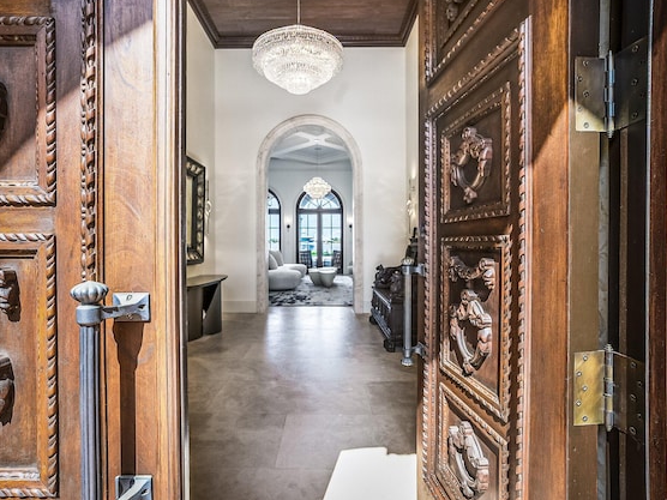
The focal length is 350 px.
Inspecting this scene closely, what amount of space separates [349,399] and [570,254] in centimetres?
246

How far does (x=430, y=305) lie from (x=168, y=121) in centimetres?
106

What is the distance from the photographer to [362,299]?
21.0ft

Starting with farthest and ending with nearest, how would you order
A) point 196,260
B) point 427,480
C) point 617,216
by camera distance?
1. point 196,260
2. point 427,480
3. point 617,216

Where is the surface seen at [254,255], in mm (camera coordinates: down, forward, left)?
(112, 6377, 1458)

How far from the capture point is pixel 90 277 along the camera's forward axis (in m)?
0.78

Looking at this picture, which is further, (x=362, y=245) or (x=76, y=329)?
(x=362, y=245)

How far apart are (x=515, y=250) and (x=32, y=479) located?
125cm

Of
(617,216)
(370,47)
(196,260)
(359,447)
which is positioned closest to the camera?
(617,216)

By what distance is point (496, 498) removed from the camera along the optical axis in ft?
3.09

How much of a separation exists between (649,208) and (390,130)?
6.19 meters

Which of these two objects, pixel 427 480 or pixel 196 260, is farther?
pixel 196 260

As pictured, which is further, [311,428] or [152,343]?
[311,428]

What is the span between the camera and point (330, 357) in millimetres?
3857

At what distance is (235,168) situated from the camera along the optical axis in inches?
248

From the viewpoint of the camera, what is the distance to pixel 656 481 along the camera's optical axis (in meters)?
0.60

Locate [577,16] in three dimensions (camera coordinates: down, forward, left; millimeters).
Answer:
(-457, 713, -475)

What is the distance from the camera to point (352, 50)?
20.8ft

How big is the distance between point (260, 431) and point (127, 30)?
2.34m

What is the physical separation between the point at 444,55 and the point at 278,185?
1279cm

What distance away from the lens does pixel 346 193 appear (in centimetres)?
1395

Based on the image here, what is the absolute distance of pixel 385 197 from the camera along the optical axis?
6.46m

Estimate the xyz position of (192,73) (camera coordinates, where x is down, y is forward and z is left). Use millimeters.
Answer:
(-2631, 5119, 2112)
